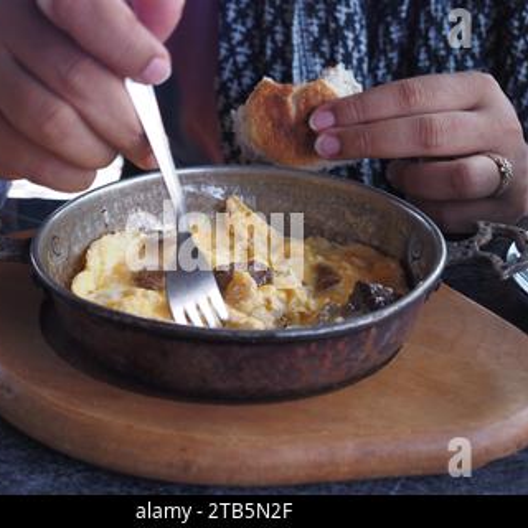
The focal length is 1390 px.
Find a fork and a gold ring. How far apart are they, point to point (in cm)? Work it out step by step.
Fork: pixel (179, 281), depth ≈ 59.1 cm
Gold ring: pixel (502, 174), depth ≈ 69.7 cm
Gap across the image ≈ 16.8 cm
Depth gap = 69.7 - 59.1 = 10.6 cm
Total distance = √(gap across the image² + depth gap²) = √(16.8² + 10.6²) = 19.9 cm
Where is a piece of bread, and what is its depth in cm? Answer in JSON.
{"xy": [289, 119], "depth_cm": 66.6}
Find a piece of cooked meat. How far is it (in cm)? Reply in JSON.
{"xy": [370, 297], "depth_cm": 58.5}
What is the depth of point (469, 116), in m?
0.68
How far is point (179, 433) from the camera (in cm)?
52.6
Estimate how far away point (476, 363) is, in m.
0.58
